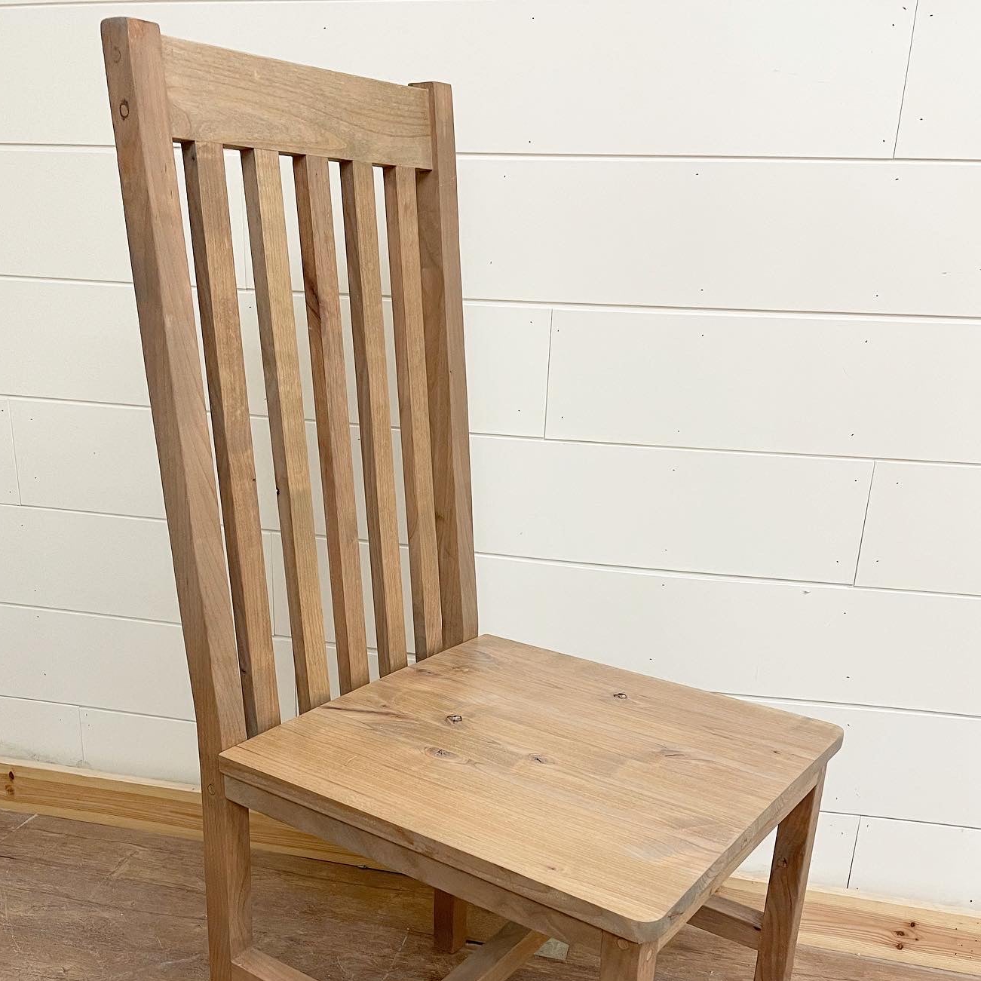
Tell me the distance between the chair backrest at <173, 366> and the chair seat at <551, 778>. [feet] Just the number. 1.5
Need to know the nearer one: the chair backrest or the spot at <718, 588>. chair backrest
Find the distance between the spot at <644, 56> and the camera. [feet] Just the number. 5.6
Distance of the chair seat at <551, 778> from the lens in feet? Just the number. 4.7
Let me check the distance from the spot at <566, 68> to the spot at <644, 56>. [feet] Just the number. 0.3
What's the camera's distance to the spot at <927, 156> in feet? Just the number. 5.5
